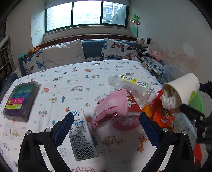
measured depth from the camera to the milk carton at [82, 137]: 12 centimetres
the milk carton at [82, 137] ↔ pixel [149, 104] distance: 23 centimetres
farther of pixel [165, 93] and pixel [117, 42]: Pixel [117, 42]
